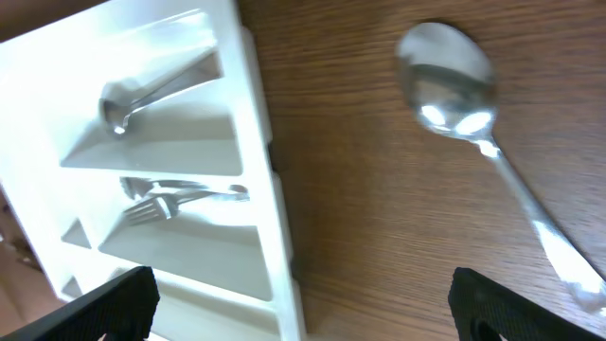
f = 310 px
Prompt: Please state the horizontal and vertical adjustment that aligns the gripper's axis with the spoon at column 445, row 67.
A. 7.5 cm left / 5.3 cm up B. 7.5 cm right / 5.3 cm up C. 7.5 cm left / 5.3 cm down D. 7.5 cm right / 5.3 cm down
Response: B.

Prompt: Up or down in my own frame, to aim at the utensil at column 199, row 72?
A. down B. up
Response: B.

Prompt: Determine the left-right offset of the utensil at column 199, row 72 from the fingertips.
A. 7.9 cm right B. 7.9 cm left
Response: B.

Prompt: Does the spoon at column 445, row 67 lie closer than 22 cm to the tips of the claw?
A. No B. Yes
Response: B.

